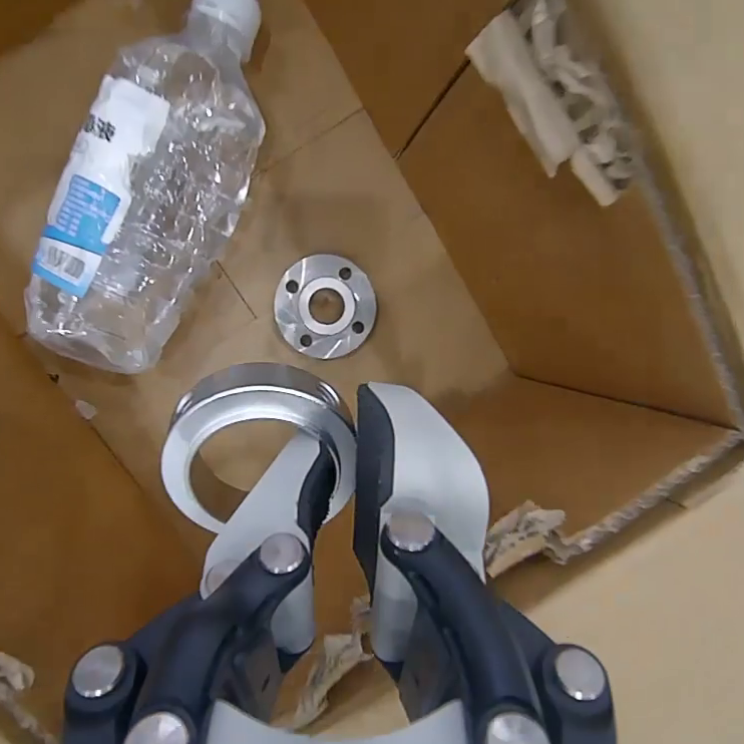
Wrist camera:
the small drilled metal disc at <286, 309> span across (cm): 6
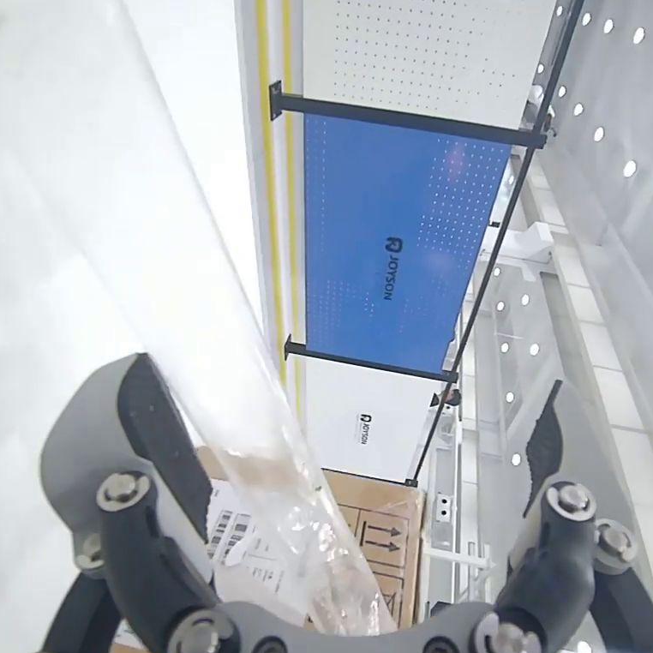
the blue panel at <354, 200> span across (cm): 89
